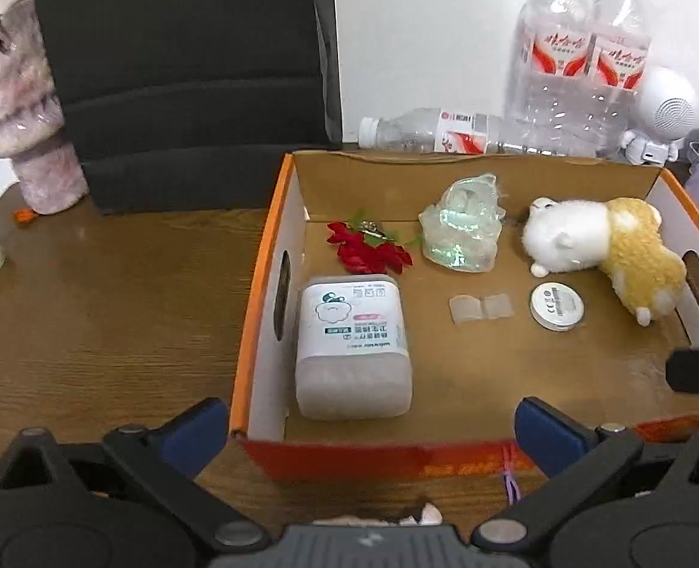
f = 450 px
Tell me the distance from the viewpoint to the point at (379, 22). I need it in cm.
Roughly 38.7 centimetres

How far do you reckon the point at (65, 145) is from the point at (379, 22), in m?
Roughly 0.348 metres

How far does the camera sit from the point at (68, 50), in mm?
Roughly 295 millimetres

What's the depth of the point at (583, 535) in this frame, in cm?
Roughly 5.3 centimetres

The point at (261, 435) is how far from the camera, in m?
Roughly 0.218 metres

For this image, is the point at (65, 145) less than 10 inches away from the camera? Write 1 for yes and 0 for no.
0

